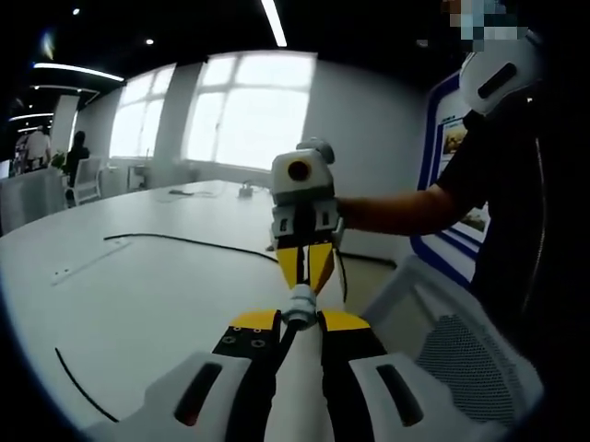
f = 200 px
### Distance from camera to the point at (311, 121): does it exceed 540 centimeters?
No

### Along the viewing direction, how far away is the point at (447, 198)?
30.1 centimeters

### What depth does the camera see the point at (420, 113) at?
196.4 centimeters

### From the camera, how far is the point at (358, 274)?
218.1 centimeters

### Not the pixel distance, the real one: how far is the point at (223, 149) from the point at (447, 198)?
269.6 centimeters

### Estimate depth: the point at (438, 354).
15.0 centimeters

